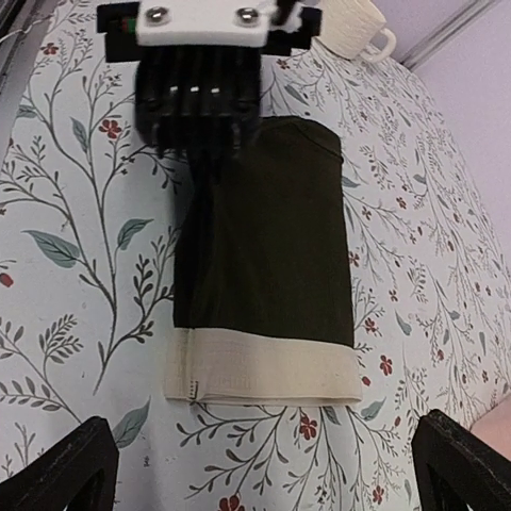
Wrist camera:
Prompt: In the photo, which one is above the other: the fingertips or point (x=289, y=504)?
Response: the fingertips

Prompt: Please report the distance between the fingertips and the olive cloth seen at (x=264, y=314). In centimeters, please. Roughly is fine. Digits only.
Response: 12

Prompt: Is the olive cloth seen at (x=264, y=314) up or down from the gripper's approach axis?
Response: down

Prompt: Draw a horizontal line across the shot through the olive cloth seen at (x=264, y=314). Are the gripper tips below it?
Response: yes

